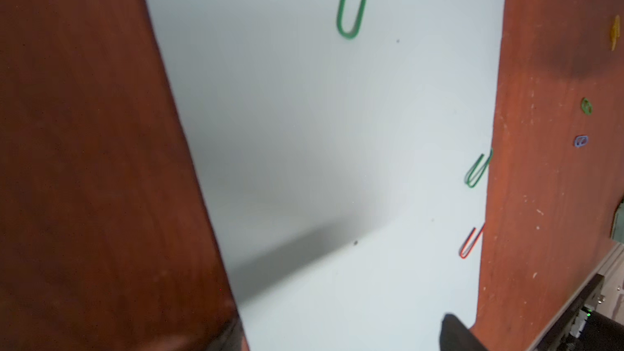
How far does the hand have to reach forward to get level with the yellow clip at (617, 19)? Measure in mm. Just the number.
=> 184
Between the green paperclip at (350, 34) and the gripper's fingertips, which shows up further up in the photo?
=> the green paperclip at (350, 34)
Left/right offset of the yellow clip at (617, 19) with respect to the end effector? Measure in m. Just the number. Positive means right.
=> +0.218
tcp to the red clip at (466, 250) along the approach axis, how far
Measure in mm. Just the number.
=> 69
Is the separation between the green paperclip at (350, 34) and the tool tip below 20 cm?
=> yep
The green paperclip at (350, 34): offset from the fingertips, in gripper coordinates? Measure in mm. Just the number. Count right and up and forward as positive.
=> [+2, +83, +40]
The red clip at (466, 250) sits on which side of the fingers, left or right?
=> right
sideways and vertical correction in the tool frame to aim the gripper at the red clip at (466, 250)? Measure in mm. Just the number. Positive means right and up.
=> [+75, -31]
